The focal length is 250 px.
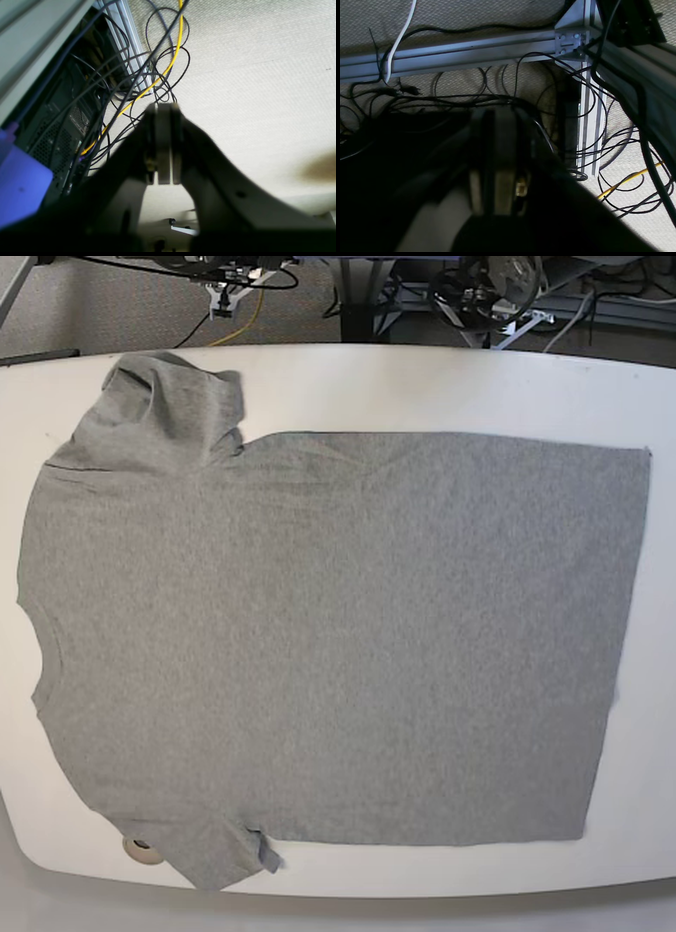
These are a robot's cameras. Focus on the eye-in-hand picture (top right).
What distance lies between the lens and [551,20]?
0.573m

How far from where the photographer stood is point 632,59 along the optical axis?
302 millimetres

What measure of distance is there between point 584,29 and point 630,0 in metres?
0.127

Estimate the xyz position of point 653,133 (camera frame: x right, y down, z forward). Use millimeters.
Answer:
(132, 8, 230)

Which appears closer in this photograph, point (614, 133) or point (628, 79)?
point (628, 79)

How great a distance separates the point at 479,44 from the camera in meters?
0.572

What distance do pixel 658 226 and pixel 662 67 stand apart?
0.746m

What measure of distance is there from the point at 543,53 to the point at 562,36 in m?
0.052

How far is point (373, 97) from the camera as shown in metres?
0.703

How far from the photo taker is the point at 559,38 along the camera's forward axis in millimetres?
540

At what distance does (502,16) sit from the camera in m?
0.578

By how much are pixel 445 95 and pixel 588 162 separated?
43.3 cm

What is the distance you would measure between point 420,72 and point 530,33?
0.279 m

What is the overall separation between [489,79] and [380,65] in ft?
0.894

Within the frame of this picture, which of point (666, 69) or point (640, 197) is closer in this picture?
point (666, 69)

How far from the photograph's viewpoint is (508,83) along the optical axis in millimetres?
661

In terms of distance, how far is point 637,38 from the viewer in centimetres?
35.2

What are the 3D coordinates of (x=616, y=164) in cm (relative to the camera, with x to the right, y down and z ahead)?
(31.8, 11.6, 73.4)

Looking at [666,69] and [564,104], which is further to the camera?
[564,104]

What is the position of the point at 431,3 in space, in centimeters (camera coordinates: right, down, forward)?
(-17.5, -28.0, 57.8)

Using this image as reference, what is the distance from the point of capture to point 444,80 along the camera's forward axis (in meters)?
0.673
